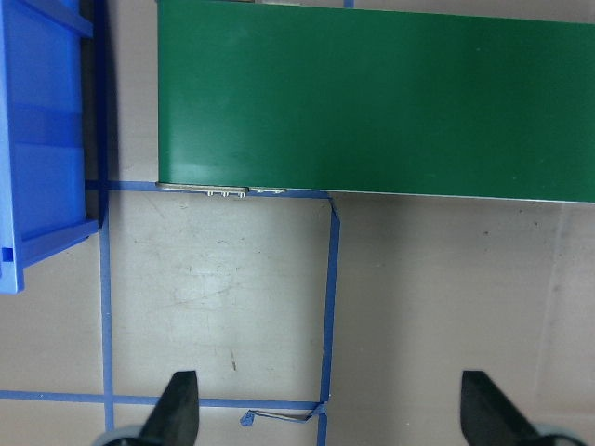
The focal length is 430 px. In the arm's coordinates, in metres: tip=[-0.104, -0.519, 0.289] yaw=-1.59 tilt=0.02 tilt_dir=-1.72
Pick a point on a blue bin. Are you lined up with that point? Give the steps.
Blue bin: pixel (44, 222)
Going straight down, the gripper lands at: (307, 246)
Gap right in the image ≈ -0.224 m
Gap up in the image ≈ 0.040 m
Image right, in the arm's axes = (cos(yaw), sin(yaw)) = (cos(-1.59), sin(-1.59)) = (-0.019, -1.000)
Image up, in the arm's axes = (-sin(yaw), cos(yaw)) = (1.000, -0.019)
Move = gap right × image right + gap up × image up = -0.224 × (-0.019, -1.000) + 0.040 × (1.000, -0.019) = (0.044, 0.223) m
Goal = tip + move = (-0.104, -0.519) + (0.044, 0.223) = (-0.060, -0.296) m
Distance to move = √(0.044² + 0.223²) = 0.227 m
Lined up (within 0.02 m)? 0.227 ≥ 0.02, so no
